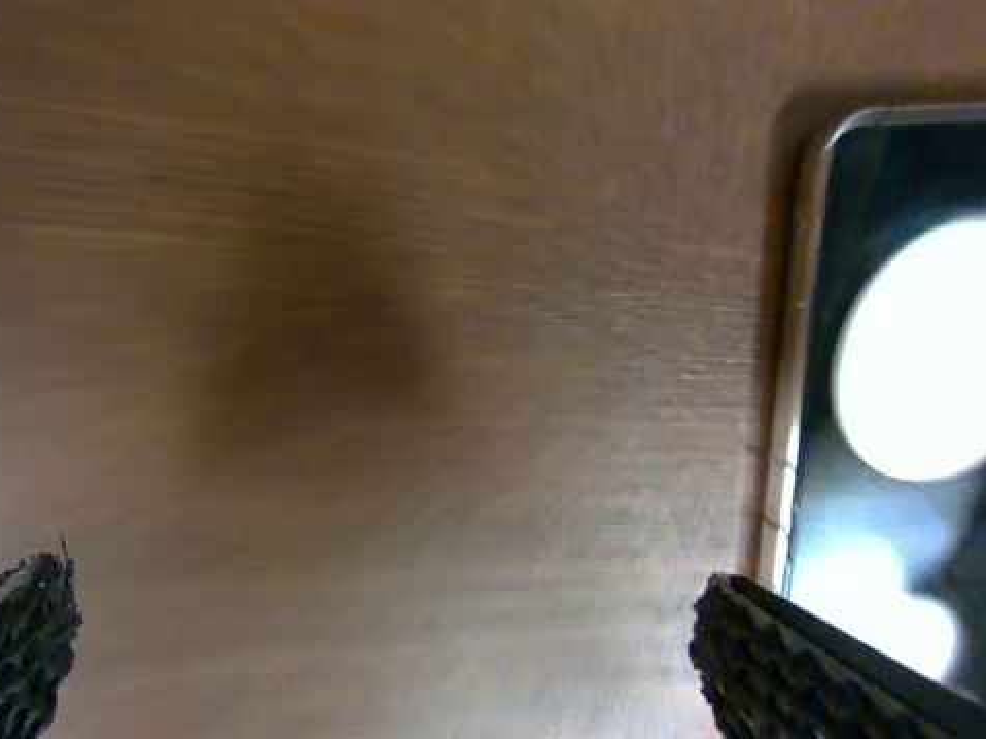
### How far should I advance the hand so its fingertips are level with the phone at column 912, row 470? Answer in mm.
Projected onto the approach axis, the distance from the fingertips to the phone at column 912, row 470 comes to 52 mm.

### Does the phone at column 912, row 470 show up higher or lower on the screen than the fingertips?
In the camera image, the phone at column 912, row 470 appears higher than the fingertips.

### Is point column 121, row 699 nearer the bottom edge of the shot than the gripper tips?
Yes.

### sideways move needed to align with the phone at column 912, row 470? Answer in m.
The side-to-side move that centers the gripper on the phone at column 912, row 470 is 0.115 m right.

